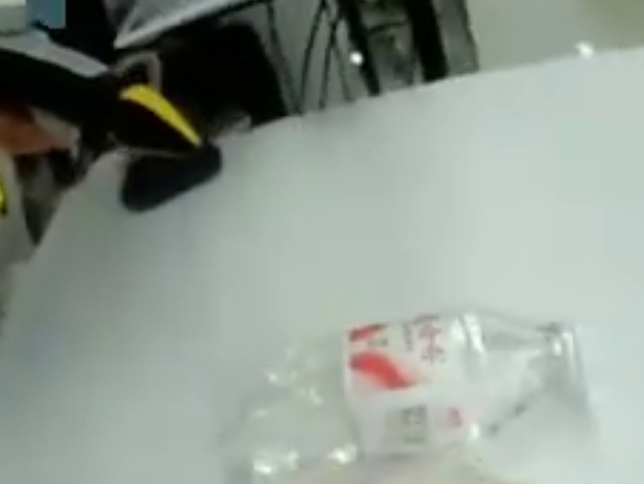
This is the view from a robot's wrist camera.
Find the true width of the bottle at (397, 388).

5.7 centimeters

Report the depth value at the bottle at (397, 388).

24.6 centimeters

